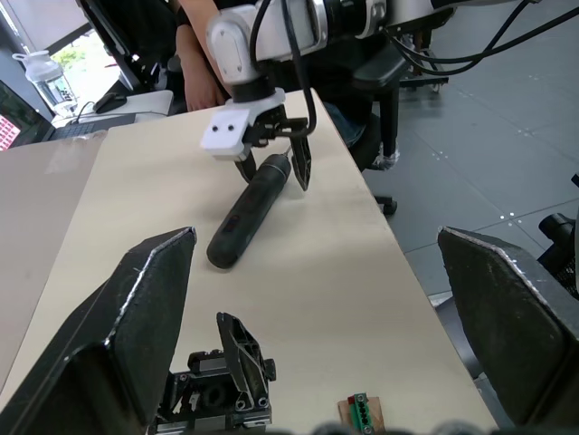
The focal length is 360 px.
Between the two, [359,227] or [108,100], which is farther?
[108,100]

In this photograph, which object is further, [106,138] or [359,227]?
[106,138]

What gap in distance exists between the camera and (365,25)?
32.9 centimetres

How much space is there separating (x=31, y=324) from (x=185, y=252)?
361 millimetres

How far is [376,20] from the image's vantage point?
0.33 m

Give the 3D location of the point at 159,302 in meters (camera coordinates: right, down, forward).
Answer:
(-0.026, 0.018, 0.073)

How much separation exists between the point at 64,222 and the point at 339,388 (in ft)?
1.32

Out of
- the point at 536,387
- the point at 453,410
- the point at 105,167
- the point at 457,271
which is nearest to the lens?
the point at 536,387

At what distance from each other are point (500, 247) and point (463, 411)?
226mm

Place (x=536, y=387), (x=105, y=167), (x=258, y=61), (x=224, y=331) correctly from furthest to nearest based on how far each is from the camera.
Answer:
(x=105, y=167), (x=258, y=61), (x=224, y=331), (x=536, y=387)

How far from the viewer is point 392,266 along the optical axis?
34.2 centimetres

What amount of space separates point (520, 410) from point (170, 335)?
0.242 feet

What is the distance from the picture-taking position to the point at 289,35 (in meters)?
0.30

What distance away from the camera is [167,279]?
0.257ft

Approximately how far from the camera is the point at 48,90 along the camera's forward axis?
1073 millimetres

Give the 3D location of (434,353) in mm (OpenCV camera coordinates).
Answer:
(115, 109, 274)

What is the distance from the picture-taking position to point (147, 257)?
2.87 inches

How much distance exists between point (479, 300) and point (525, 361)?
1.6 cm

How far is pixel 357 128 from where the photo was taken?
84.6cm

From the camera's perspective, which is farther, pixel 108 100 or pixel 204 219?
pixel 108 100

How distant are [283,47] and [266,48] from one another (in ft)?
0.05

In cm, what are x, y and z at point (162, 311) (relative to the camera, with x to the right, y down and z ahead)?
(-2.6, 2.0, 7.4)

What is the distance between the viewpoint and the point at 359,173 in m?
0.45
